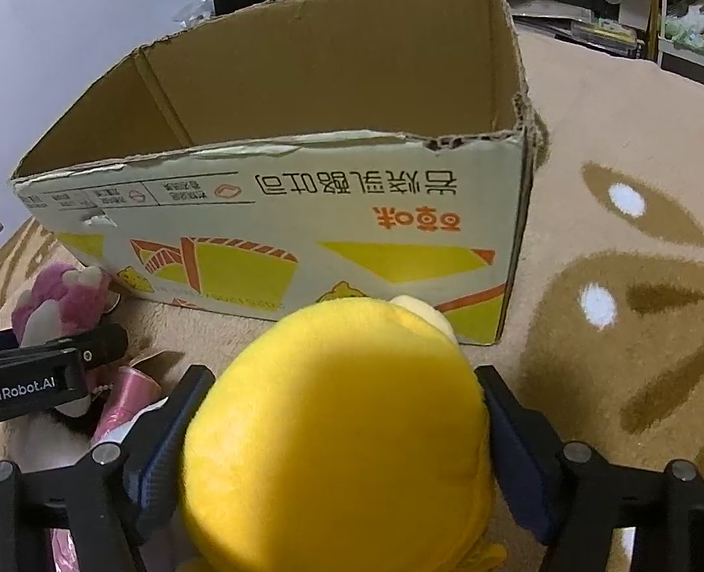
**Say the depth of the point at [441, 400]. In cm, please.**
9.3cm

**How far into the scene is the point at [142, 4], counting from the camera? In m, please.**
0.859m

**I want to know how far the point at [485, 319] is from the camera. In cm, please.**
14.8cm

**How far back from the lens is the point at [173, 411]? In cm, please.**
8.8cm

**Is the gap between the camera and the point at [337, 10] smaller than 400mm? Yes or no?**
yes

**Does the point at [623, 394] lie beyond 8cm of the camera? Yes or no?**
yes

